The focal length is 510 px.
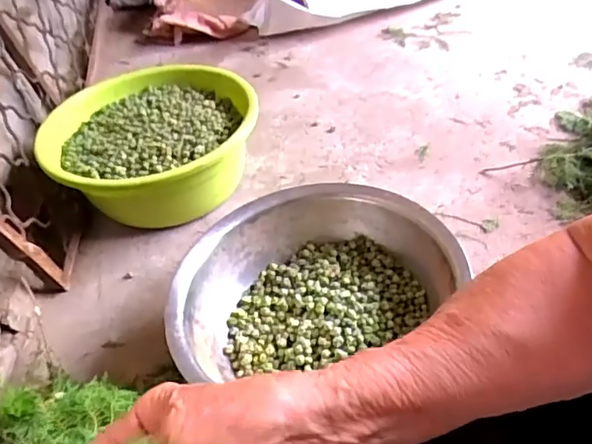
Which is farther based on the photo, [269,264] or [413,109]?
[413,109]

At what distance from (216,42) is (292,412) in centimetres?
163.8

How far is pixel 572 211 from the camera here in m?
0.977

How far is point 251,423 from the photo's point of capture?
8.58 inches

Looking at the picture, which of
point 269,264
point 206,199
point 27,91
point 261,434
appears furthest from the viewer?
point 27,91

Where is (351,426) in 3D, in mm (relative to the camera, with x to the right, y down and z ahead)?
(26, 94, 232)

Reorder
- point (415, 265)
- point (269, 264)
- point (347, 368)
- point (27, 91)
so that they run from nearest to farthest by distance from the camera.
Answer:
point (347, 368) → point (415, 265) → point (269, 264) → point (27, 91)

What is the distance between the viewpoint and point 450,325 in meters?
0.262

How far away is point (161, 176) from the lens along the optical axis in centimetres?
93.6

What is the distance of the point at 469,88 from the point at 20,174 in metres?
1.079

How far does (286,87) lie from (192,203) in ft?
1.769

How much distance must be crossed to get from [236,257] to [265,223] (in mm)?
78

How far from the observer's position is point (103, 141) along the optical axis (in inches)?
42.08

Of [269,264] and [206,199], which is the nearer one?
[269,264]

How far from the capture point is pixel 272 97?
4.576ft

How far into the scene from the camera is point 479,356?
0.248 metres

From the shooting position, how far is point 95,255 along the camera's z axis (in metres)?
1.068

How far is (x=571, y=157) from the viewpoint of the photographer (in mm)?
1012

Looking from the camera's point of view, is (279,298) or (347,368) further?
(279,298)

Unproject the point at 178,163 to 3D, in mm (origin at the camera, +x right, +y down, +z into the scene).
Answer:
(-225, -113, 992)

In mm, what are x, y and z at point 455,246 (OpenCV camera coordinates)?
(237, 36, 747)

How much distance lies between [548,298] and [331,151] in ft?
3.236

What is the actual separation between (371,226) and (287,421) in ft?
2.305
